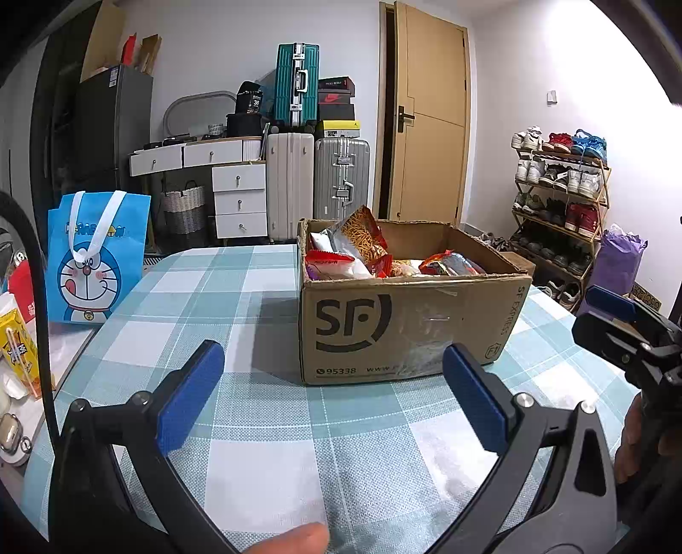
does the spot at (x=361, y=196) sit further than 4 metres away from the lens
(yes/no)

no

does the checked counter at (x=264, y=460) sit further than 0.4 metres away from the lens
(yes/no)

no

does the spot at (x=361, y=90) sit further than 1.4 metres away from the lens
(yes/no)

yes

